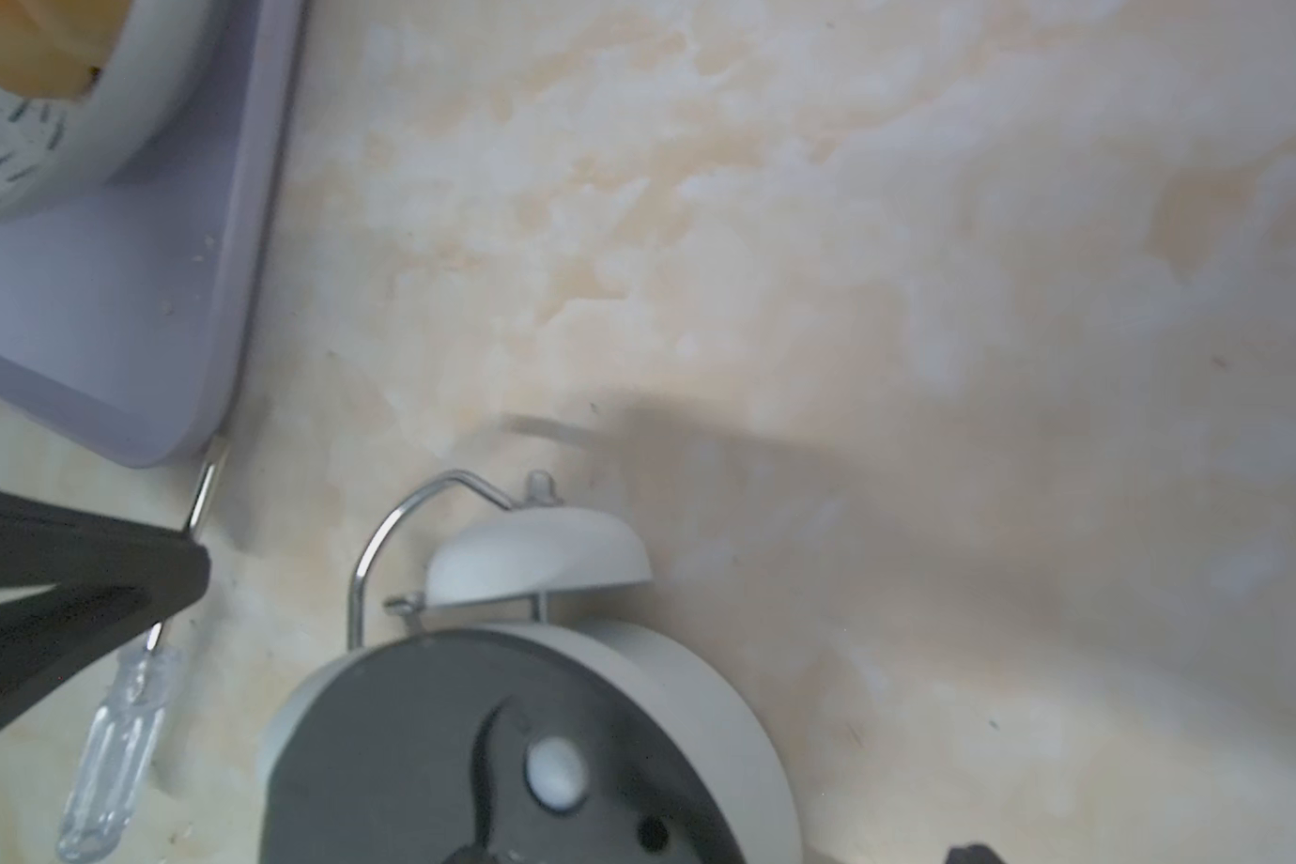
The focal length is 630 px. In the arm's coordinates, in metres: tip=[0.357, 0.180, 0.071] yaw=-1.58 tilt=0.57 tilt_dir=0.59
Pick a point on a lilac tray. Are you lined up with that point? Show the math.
Lilac tray: at (82, 307)
Spot straight below the gripper: (745, 822)
Error right in the image: about -0.267 m
Error up in the image: about 0.113 m
Image right, in the arm's axes = (cos(yaw), sin(yaw)) = (cos(-1.58), sin(-1.58)) = (-0.009, -1.000)
Image up, in the arm's axes = (-sin(yaw), cos(yaw)) = (1.000, -0.009)
Move = error right * image right + error up * image up = -0.267 * (-0.009, -1.000) + 0.113 * (1.000, -0.009) = (0.115, 0.266) m
New position = tip + move = (0.357, 0.180) + (0.115, 0.266) = (0.472, 0.446) m
Length of the move = sqrt(0.115^2 + 0.266^2) = 0.290 m
Lined up (within 0.02 m)? 0.290 >= 0.02, so no
